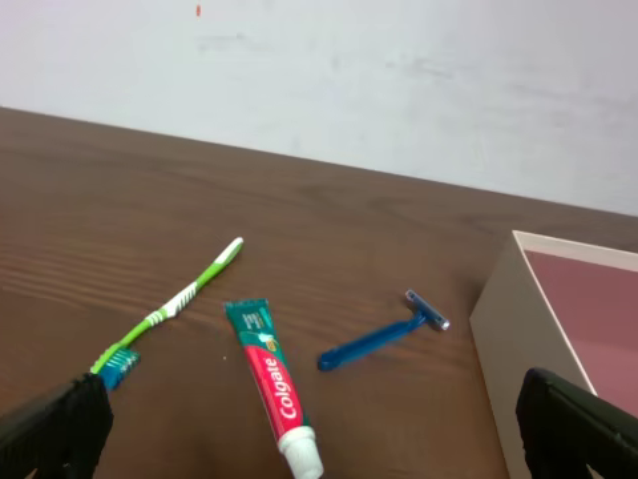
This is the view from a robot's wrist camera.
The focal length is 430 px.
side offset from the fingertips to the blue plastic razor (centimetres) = 4.0 to the right
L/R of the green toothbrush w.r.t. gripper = left
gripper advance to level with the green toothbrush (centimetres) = 14.1
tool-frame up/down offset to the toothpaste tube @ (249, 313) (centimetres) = 11.9 down
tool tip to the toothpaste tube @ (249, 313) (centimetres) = 23.3
